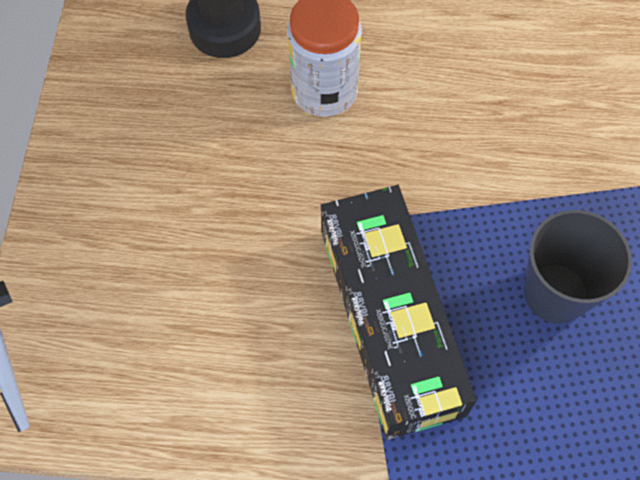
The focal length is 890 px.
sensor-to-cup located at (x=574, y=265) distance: 33.6 in
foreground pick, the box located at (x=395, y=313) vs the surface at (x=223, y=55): the box located at (x=395, y=313)
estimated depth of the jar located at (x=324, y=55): 33.3 in
